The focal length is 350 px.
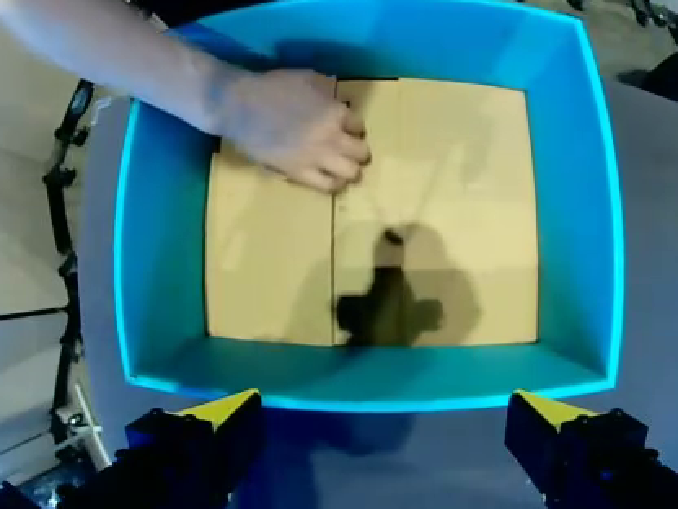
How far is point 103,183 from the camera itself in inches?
15.64

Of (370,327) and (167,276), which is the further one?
(370,327)

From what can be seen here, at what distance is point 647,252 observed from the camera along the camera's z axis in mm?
296

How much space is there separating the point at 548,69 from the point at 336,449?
456 mm

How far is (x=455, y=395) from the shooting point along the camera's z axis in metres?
0.199

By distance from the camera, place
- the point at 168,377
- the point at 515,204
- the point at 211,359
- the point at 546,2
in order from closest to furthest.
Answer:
the point at 168,377
the point at 211,359
the point at 515,204
the point at 546,2

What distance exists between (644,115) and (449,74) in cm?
29.2

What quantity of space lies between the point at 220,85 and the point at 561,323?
1.174ft

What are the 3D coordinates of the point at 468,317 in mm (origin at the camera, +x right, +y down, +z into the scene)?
(129, 63, 325)

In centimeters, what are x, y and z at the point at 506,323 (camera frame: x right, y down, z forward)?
(16.9, 7.1, 31.9)

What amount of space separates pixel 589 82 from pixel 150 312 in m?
0.402

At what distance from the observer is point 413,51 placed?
283 millimetres

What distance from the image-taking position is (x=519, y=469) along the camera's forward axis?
309mm

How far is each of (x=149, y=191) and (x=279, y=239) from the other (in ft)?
0.464

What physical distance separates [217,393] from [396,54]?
1.077 ft

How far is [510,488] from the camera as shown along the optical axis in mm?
309

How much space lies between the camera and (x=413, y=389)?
22.0cm

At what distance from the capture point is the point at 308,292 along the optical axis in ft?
1.133

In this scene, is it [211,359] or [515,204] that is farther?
[515,204]

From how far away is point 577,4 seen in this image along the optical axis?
997 millimetres

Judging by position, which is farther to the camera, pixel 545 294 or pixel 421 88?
pixel 421 88

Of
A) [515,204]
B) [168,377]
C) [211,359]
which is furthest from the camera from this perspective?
[515,204]

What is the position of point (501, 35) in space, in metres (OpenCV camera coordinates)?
(0.133, -0.195, 0.232)
